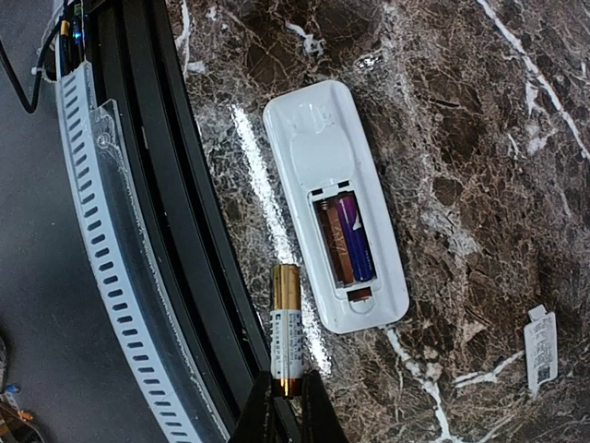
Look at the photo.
I'm about to grab the white oblong plastic remote control. How wide is it?
Answer: 48 mm
camera to the white oblong plastic remote control distance pls
Answer: 152 mm
So how far away from us is the gold-and-white cylindrical battery in this picture?
Answer: 92 mm
